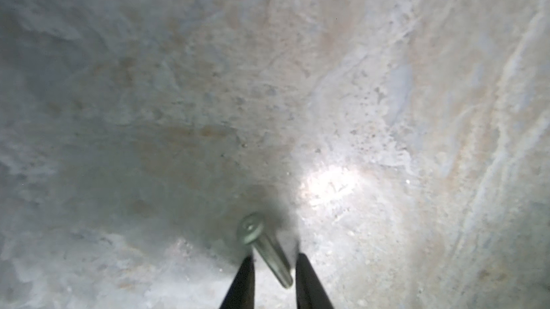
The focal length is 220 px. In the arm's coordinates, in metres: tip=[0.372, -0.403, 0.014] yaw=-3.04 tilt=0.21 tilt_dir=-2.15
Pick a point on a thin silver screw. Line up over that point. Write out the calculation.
Thin silver screw: pixel (266, 251)
Spot straight below the gripper: (276, 259)
Offset right in the picture ~ -0.005 m
Offset up in the picture ~ 0.007 m
Picture right, in the arm's axes = (cos(yaw), sin(yaw)) = (cos(-3.04), sin(-3.04)) = (-0.995, -0.101)
Picture up, in the arm's axes = (-sin(yaw), cos(yaw)) = (0.101, -0.995)
Move = offset right * picture right + offset up * picture up = -0.005 * (-0.995, -0.101) + 0.007 * (0.101, -0.995) = (0.006, -0.006) m
Goal = tip + move = (0.372, -0.403) + (0.006, -0.006) = (0.378, -0.409) m
Distance to move = sqrt(0.006**2 + (-0.006)**2) = 0.008 m
Lined up before the move (within 0.02 m)? 0.008 < 0.02, so yes
